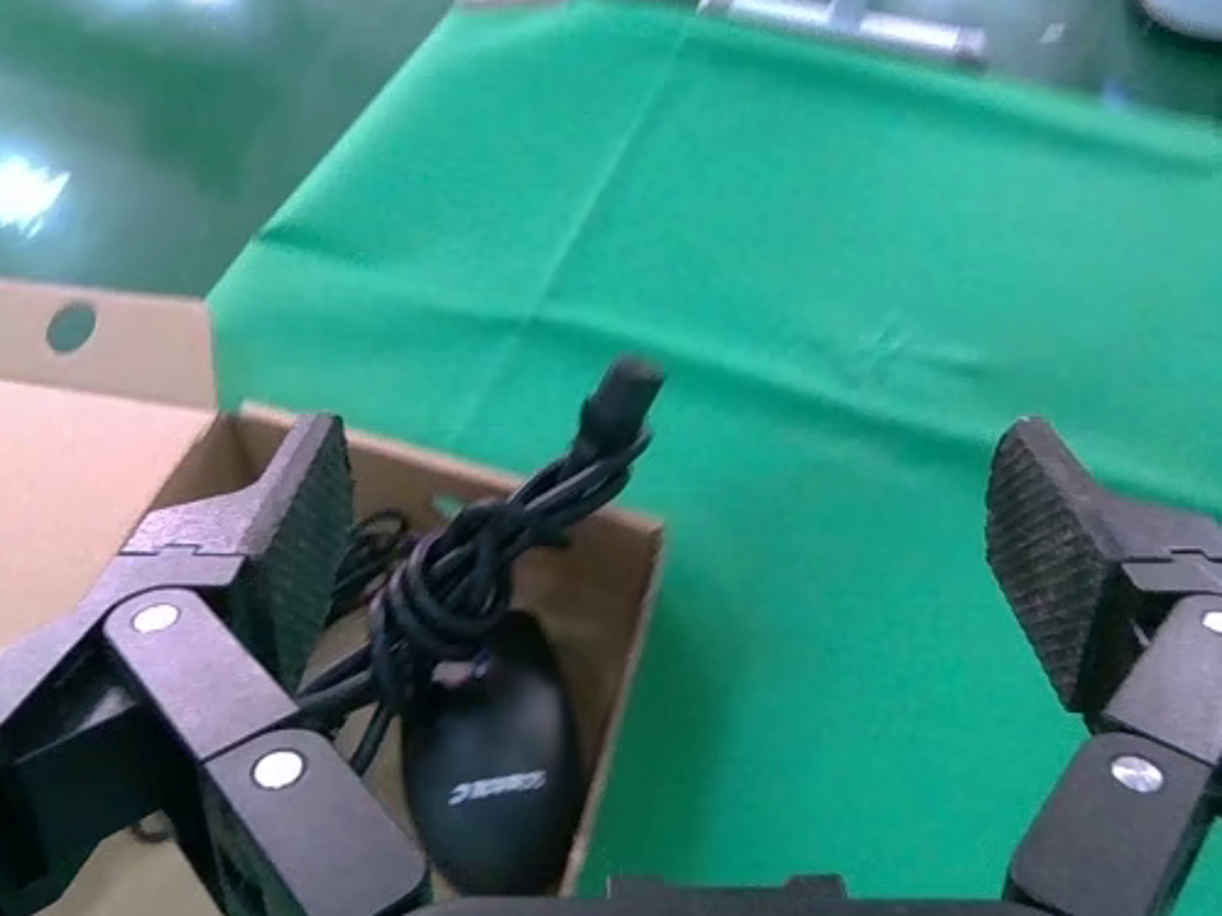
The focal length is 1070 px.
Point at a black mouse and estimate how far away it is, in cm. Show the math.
Location: (493, 758)
Endpoints: (402, 774), (575, 742)
Span in pixels = sqrt((575 - 402)**2 + (774 - 742)**2) = 176 px
True span ~ 5.8 cm
Depth = focal length * true span / span in pixels = 1070 * 5.8 / 176 = 35.3 cm
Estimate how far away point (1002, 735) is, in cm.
40.3
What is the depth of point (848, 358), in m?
0.52
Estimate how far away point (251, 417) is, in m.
0.42
